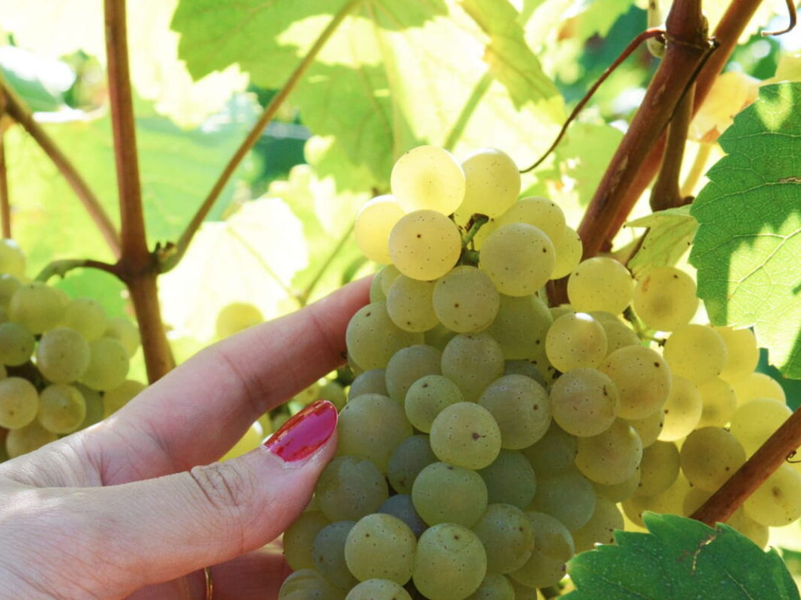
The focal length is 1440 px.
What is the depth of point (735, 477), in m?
0.311
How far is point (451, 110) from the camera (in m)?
0.427
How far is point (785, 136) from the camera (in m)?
0.299
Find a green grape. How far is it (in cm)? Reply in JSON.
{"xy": [375, 337], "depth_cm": 32.1}
